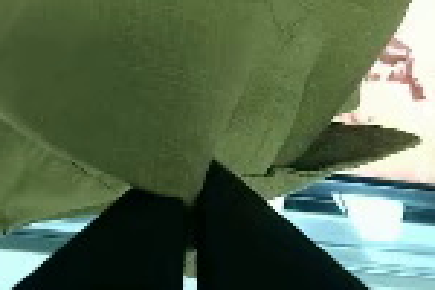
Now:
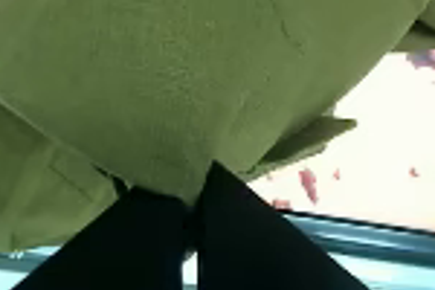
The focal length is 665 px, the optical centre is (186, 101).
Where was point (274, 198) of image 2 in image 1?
hidden
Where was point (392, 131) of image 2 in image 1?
out of view
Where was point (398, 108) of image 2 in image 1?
out of view
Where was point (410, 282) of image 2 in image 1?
out of view
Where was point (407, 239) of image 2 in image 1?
out of view
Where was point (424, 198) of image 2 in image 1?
out of view
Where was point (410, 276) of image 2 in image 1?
out of view
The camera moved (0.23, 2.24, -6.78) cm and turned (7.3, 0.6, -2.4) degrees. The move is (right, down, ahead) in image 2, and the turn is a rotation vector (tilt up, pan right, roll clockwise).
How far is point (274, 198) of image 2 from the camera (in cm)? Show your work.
Match in image 1: hidden, so can't triangulate
Depth ≈ 47.3 cm
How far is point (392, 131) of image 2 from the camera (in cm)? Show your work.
Match in image 1: out of view, so can't triangulate
Depth ≈ 45.7 cm
